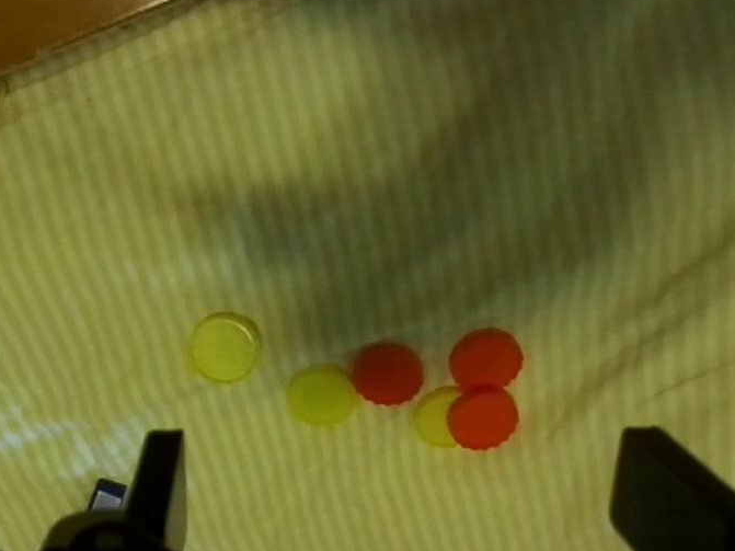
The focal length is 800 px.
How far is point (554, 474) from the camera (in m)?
0.382
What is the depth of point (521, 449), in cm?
38.0
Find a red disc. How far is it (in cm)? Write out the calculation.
Location: (389, 375)
Endpoints: (352, 374), (423, 374)
Size in pixels = 423 − 352 = 71 px
Actual size ≈ 3.2 cm
Depth = focal length × actual size ÷ size in pixels = 800 × 3.2 ÷ 71 = 36.1 cm
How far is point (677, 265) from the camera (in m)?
0.332
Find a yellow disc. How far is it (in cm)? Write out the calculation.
Location: (224, 333)
Endpoints: (191, 347), (260, 347)
Size in pixels = 260 − 191 = 69 px
Actual size ≈ 3.1 cm
Depth = focal length × actual size ÷ size in pixels = 800 × 3.1 ÷ 69 = 35.9 cm
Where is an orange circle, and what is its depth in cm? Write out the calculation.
Location: (482, 419)
Endpoints: (449, 430), (516, 407)
Size in pixels = √((516 − 449)² + (430 − 407)²) = 71 px
Actual size ≈ 3.2 cm
Depth = focal length × actual size ÷ size in pixels = 800 × 3.2 ÷ 71 = 36.1 cm
